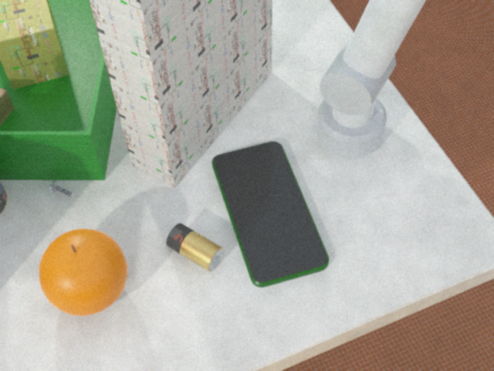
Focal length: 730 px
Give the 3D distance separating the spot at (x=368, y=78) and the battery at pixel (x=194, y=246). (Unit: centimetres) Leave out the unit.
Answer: 22.5
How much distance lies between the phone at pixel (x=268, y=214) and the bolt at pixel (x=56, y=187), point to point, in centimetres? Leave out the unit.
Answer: 21.9
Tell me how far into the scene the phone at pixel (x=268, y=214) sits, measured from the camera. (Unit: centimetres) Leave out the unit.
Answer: 71.9
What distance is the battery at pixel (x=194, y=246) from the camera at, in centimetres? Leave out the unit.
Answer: 68.0
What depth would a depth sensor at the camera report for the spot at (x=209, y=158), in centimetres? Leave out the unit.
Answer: 77.1
